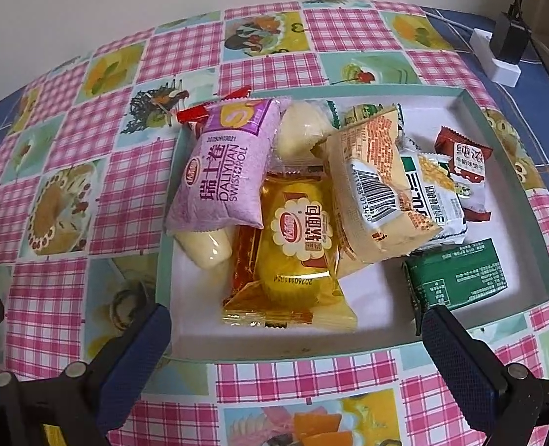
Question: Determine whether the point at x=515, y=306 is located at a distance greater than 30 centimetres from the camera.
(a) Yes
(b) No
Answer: b

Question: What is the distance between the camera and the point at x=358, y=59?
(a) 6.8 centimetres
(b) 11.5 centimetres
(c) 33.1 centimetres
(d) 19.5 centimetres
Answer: c

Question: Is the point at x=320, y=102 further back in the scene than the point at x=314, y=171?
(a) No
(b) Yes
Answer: b

